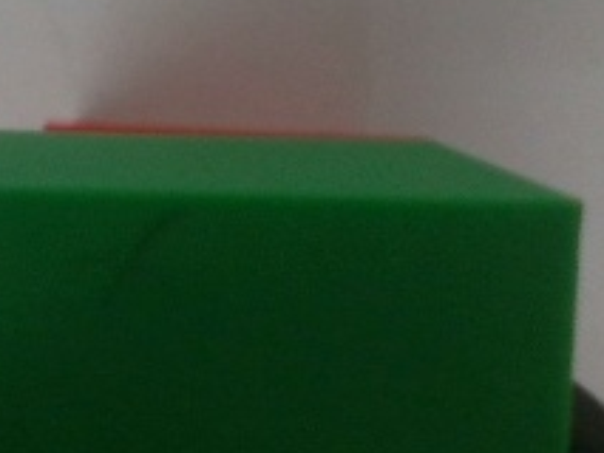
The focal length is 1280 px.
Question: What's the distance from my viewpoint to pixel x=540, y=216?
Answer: Pixel x=540, y=216 appears at a camera distance of 10.4 cm.

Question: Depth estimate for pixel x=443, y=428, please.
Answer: From where the picture was taken, pixel x=443, y=428 is about 10.6 cm away.

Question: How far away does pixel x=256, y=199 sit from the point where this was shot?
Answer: The distance from the camera to pixel x=256, y=199 is 10.2 cm.

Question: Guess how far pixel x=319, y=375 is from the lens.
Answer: The distance between the lens and pixel x=319, y=375 is 10.3 cm.

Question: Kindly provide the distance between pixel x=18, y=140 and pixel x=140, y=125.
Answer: Between pixel x=18, y=140 and pixel x=140, y=125, the distance is 3.4 cm.

